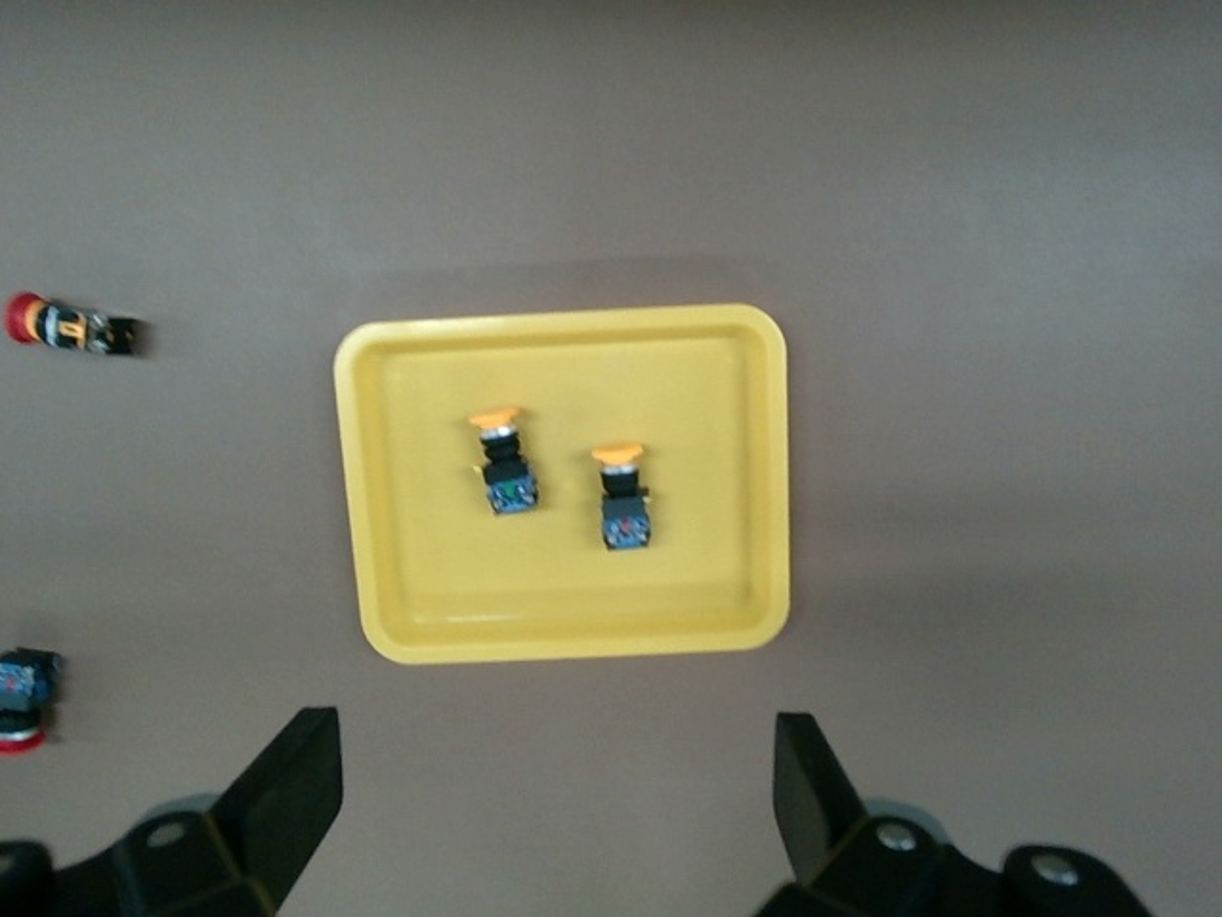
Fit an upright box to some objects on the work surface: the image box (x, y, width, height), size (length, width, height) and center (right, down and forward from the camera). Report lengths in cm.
yellow tray: [334, 306, 455, 357]; [33.2, 26.4, 2.5]; [-3.4, 2.3, 57.1] cm

